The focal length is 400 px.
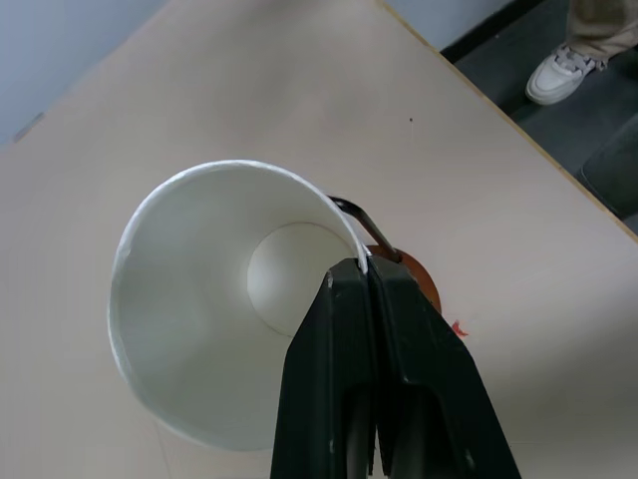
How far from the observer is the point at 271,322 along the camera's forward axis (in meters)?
0.161

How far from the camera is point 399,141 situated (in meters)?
0.325

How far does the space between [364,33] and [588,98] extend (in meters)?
0.843

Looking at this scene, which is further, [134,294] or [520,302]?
[520,302]

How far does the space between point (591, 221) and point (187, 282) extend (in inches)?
10.34

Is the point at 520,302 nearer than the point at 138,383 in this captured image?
No

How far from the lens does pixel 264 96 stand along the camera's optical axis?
1.277 ft

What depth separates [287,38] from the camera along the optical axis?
1.309ft

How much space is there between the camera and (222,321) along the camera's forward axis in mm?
146

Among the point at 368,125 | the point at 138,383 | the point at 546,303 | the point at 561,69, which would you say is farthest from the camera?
the point at 561,69

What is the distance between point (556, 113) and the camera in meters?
0.952

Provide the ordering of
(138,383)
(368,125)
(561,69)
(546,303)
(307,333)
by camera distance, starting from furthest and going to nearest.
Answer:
(561,69), (368,125), (546,303), (138,383), (307,333)

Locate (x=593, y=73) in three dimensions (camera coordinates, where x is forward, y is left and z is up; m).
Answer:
(0.945, -0.663, 0.407)

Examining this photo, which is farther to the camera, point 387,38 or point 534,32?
point 534,32

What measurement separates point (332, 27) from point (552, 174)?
24.5 cm

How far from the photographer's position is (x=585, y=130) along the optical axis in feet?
3.024

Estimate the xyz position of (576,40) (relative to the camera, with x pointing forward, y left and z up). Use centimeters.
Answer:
(89.1, -58.7, 45.9)

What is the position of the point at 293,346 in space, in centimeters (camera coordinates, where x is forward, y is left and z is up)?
(6.8, 0.4, -1.8)

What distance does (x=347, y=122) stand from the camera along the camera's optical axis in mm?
347

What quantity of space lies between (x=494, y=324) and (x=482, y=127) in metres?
0.151

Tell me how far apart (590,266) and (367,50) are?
257mm

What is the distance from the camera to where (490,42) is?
3.200ft
